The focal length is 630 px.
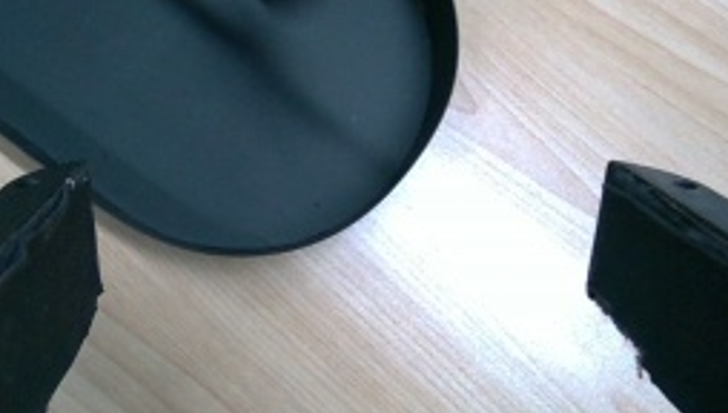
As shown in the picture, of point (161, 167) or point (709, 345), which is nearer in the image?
point (709, 345)

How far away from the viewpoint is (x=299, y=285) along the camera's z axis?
23.6cm

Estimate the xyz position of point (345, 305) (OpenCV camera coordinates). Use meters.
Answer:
(-0.008, 0.037, 0.238)

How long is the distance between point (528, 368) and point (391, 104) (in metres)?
0.112

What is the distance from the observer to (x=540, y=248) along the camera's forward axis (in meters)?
0.252

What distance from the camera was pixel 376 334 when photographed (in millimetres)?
239

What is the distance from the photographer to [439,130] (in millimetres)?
249

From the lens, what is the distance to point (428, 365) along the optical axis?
9.50 inches

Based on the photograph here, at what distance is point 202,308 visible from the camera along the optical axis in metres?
0.229

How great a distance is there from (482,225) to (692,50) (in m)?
0.116

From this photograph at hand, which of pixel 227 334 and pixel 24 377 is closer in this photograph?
pixel 24 377

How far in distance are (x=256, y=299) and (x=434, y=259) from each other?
0.069 metres

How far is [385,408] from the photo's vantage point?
0.237 m

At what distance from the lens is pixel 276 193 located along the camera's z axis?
0.236 meters

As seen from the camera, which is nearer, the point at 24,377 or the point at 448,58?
the point at 24,377

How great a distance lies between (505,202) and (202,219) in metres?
0.117

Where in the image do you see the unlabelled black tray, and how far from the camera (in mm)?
(113, 41), 230 mm

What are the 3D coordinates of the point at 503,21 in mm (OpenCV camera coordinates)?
(56, -76, 257)
